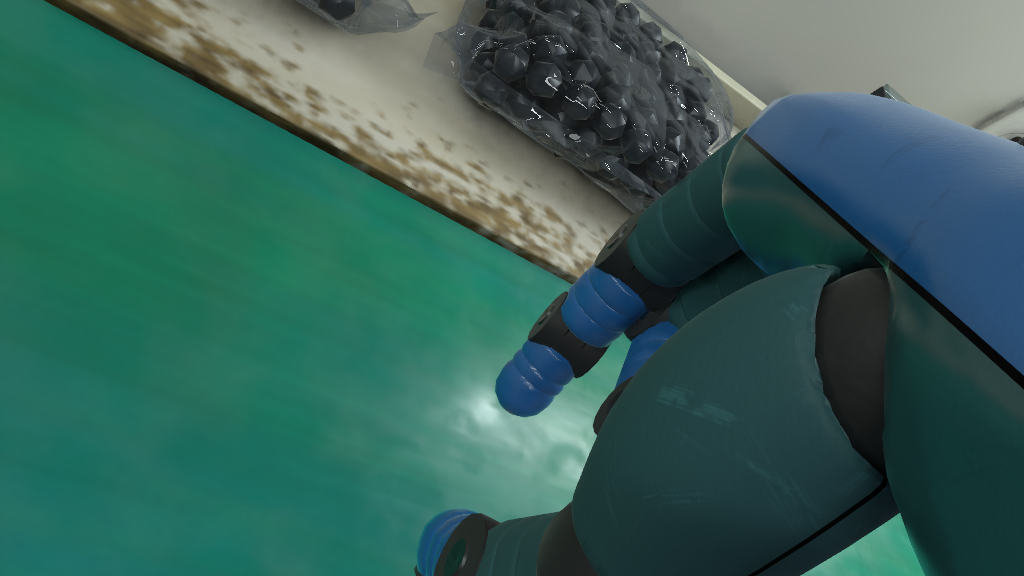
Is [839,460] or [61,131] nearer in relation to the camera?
[839,460]

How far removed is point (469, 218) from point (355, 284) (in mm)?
93

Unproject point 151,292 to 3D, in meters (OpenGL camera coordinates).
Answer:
(-0.158, -0.002, -0.356)

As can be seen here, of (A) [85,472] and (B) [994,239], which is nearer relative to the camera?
(B) [994,239]

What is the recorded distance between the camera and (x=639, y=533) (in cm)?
9.3

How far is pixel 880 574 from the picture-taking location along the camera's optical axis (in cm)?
59.9

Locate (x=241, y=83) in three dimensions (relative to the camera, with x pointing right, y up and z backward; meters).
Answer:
(-0.141, 0.107, -0.426)

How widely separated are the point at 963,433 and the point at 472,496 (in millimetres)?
366

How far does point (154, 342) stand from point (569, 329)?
0.237 m

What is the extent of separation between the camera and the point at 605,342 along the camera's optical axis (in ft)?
0.582

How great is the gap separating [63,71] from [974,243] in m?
0.402

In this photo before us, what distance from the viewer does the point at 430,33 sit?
53.6 centimetres

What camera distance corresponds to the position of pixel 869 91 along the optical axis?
74.6 cm

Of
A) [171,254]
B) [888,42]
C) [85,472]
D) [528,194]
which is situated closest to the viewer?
[85,472]

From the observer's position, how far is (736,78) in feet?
2.459

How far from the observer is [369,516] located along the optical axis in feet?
1.229

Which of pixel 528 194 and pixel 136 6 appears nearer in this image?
pixel 136 6

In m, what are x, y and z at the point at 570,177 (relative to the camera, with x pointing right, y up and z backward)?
(0.040, 0.076, -0.562)

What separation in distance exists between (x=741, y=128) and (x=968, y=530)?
72.0cm

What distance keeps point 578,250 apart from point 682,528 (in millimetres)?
449

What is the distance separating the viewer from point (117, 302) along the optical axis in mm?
346

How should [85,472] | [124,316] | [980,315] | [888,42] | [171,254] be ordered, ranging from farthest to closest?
[888,42] → [171,254] → [124,316] → [85,472] → [980,315]

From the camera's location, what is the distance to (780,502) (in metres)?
0.083
